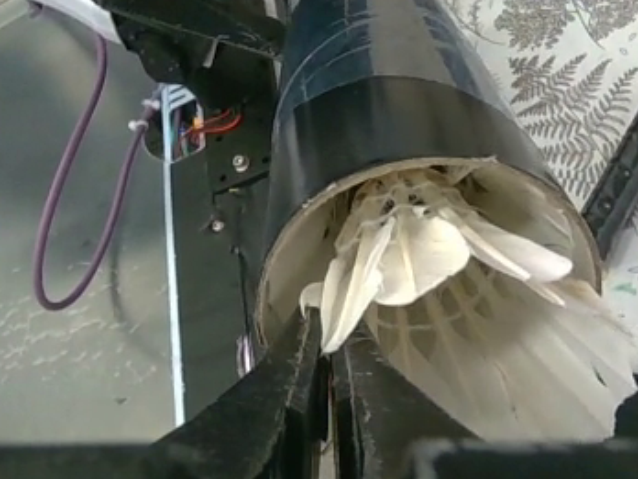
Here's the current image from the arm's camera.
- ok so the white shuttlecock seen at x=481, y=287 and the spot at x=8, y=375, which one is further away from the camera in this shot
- the spot at x=8, y=375
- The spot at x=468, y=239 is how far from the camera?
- 14.1 centimetres
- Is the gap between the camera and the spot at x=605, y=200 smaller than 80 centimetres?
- yes
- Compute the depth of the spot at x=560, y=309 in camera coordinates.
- 15.6 centimetres
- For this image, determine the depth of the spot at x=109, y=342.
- 58.7 centimetres
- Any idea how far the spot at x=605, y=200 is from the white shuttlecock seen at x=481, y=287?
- 29.7 centimetres
